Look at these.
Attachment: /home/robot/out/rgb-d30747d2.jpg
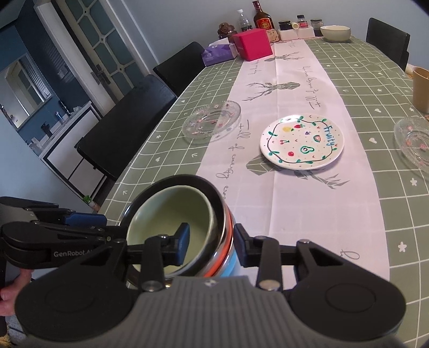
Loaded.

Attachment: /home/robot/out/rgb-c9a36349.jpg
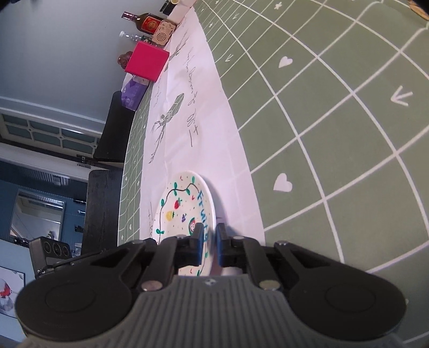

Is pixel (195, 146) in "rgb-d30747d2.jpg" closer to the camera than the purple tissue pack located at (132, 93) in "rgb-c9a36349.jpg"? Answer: yes
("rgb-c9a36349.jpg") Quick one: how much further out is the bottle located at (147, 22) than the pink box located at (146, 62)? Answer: 3.6 inches
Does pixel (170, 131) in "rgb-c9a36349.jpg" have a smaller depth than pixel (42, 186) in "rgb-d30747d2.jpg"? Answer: yes
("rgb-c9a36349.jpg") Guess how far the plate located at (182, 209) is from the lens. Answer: 8.8 inches
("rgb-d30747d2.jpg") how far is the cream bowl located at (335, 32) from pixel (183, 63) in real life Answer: 27.5 inches
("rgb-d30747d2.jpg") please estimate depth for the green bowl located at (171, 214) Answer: 8.5 inches
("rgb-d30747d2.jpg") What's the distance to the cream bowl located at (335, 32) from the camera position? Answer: 21.4 inches
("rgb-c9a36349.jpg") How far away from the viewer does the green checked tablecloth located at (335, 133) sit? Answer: 3.9 inches
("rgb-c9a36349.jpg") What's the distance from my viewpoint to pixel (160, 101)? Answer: 17.9 inches
